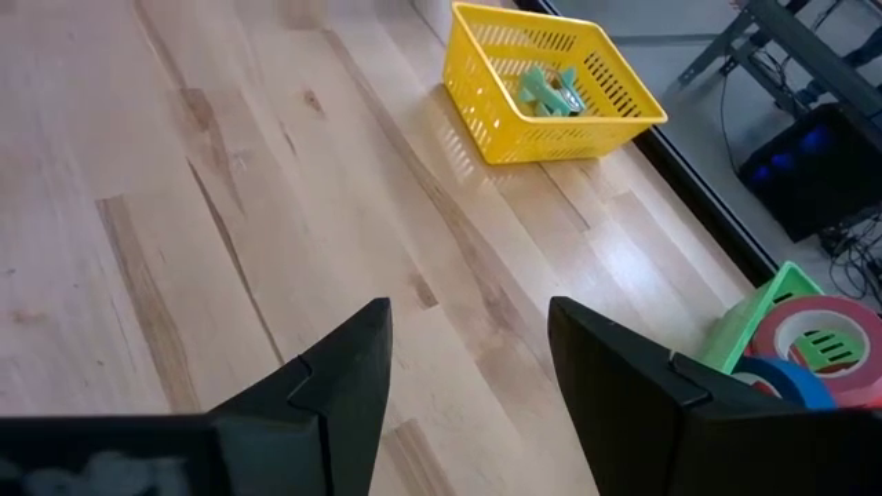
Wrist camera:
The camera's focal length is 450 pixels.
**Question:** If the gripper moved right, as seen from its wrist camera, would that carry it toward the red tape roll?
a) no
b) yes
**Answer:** b)

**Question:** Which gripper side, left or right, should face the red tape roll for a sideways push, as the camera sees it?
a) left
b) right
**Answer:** b)

